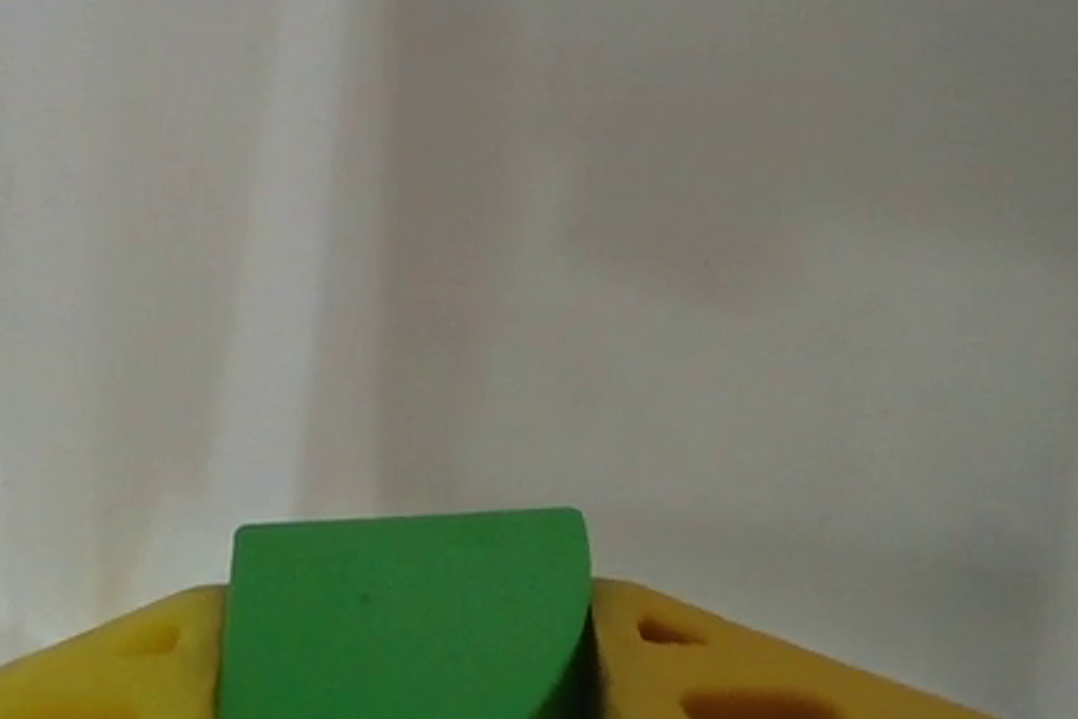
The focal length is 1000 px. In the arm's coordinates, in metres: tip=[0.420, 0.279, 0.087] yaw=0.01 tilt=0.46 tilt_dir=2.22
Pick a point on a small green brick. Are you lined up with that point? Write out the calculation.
Small green brick: at (401, 677)
Where the gripper would land: (409, 644)
Error right in the image ~ 0.004 m
Error up in the image ~ 0.006 m (measured in the arm's xy plane; from this camera angle, the point appears below the landing spot)
Image right, in the arm's axes = (cos(yaw), sin(yaw)) = (cos(0.01), sin(0.01)) = (1.000, 0.010)
Image up, in the arm's axes = (-sin(yaw), cos(yaw)) = (-0.010, 1.000)
Move = error right * image right + error up * image up = 0.004 * (1.000, 0.010) + 0.006 * (-0.010, 1.000) = (0.004, 0.006) m
Goal = tip + move = (0.420, 0.279) + (0.004, 0.006) = (0.424, 0.285) m
Distance to move = sqrt(0.004**2 + 0.006**2) = 0.007 m
Lined up (within 0.02 m)? 0.007 < 0.02, so yes
